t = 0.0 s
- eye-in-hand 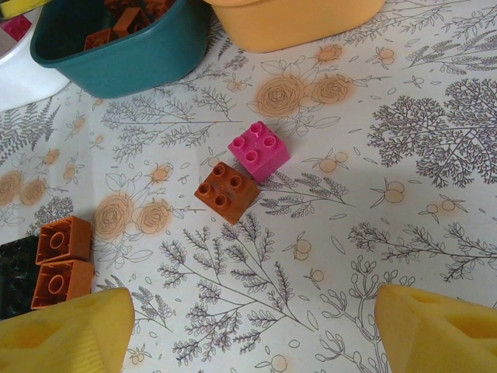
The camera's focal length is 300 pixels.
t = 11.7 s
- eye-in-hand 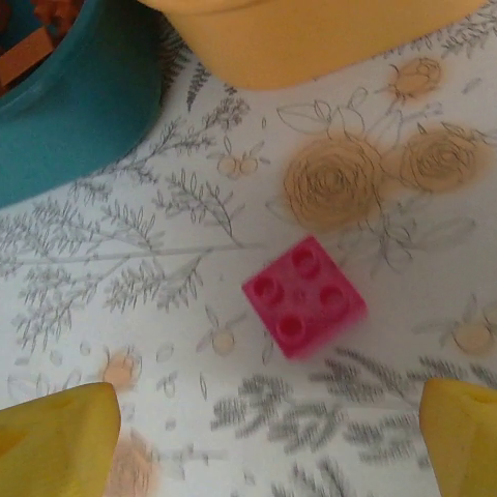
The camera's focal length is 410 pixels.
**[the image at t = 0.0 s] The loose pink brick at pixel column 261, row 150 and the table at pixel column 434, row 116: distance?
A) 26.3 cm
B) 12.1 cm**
B

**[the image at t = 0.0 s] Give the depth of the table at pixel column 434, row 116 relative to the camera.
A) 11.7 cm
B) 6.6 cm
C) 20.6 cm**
C

